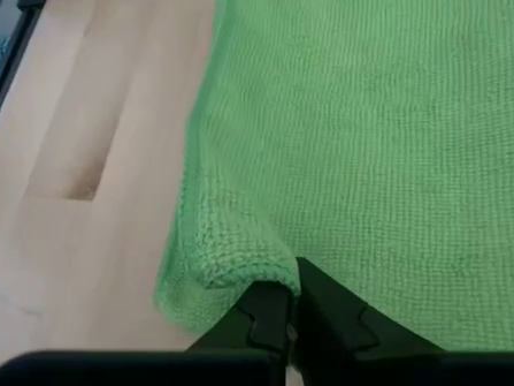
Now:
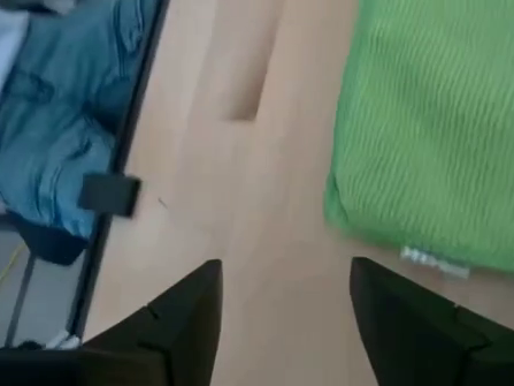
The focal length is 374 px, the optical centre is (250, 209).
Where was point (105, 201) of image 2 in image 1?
out of view
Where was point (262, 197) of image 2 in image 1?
[96, 279]
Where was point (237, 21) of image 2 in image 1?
[86, 96]
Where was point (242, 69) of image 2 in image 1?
[86, 144]
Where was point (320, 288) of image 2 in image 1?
hidden
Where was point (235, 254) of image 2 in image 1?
[62, 342]
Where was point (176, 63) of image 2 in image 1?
[18, 130]
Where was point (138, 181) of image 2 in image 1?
out of view
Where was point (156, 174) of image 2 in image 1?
out of view
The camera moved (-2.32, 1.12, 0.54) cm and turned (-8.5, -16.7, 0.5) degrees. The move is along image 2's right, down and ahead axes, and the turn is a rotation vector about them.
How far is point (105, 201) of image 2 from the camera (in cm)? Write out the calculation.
Same point in image 1: out of view, so can't triangulate
Depth ≈ 23.2 cm
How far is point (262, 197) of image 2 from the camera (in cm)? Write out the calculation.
Same point in image 1: (96, 279)
Lens distortion: small
Corrected for the turn = (96, 279) rotated by (8.5, 16.7, -0.5) degrees = (215, 220)
Disparity in x = 215 - 262 = -47 px
Pixels from centre = 215 - 250 = -35 px
Depth = (focal length · move right - pixels from centre · move ahead) / disparity = (374 · (-2.32) - (-35) · 0.54) / (-47) = (-867.68 - (-18.9)) / (-47) = -848.78 / (-47) = 18.1 cm
